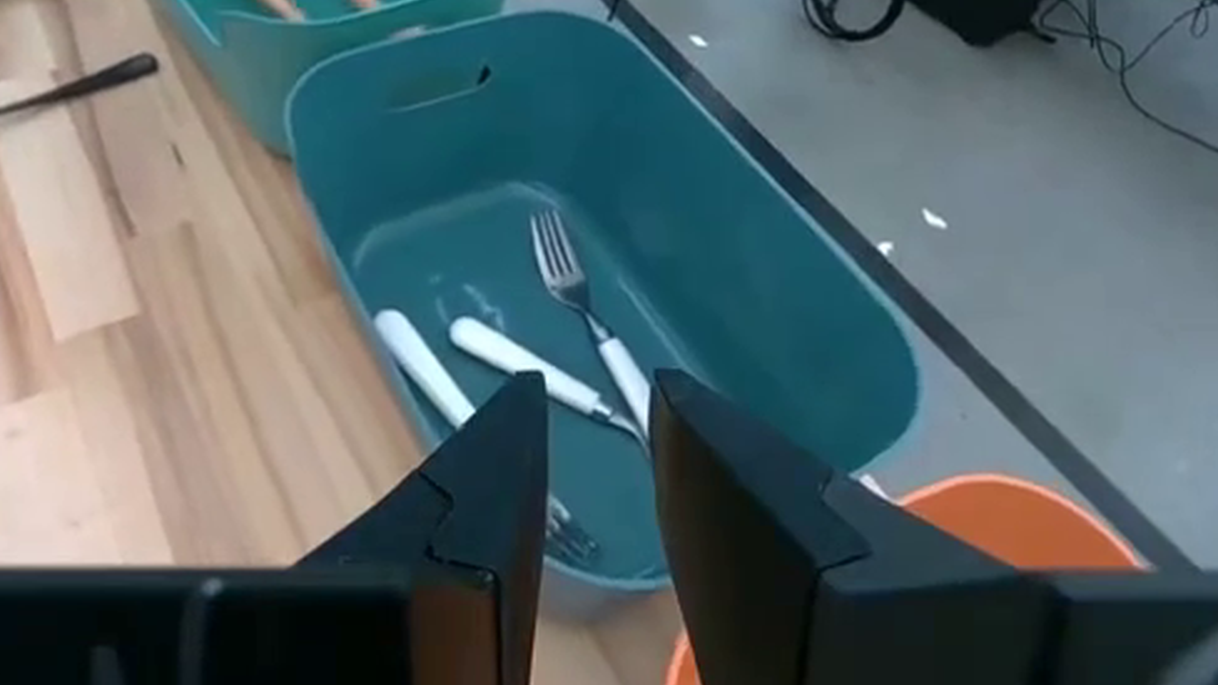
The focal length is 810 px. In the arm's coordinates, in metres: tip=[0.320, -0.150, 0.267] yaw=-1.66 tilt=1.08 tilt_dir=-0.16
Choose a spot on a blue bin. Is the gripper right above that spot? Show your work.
Blue bin: at (499, 118)
Going straight down, the gripper lands: below the picture
Offset right in the picture ≈ -0.003 m
Offset up in the picture ≈ 0.303 m
Picture right, in the arm's axes = (cos(yaw), sin(yaw)) = (cos(-1.66), sin(-1.66)) = (-0.089, -0.996)
Picture up, in the arm's axes = (-sin(yaw), cos(yaw)) = (0.996, -0.089)
Move = offset right · picture right + offset up · picture up = -0.003 · (-0.089, -0.996) + 0.303 · (0.996, -0.089) = (0.302, -0.024) m
Goal = tip + move = (0.320, -0.150) + (0.302, -0.024) = (0.622, -0.174) m
Length of the move = √(0.302² + (-0.024)²) = 0.303 m
Lined up (within 0.02 m)? 0.303 ≥ 0.02, so no
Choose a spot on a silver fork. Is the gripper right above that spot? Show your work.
Silver fork: at (561, 267)
Going straight down, the gripper lands: below the picture
Offset right in the picture ≈ 0.040 m
Offset up in the picture ≈ 0.245 m
Picture right, in the arm's axes = (cos(yaw), sin(yaw)) = (cos(-1.66), sin(-1.66)) = (-0.089, -0.996)
Picture up, in the arm's axes = (-sin(yaw), cos(yaw)) = (0.996, -0.089)
Move = offset right · picture right + offset up · picture up = 0.040 · (-0.089, -0.996) + 0.245 · (0.996, -0.089) = (0.240, -0.062) m
Goal = tip + move = (0.320, -0.150) + (0.240, -0.062) = (0.560, -0.212) m
Length of the move = √(0.240² + (-0.062)²) = 0.248 m
Lined up (within 0.02 m)? 0.248 ≥ 0.02, so no
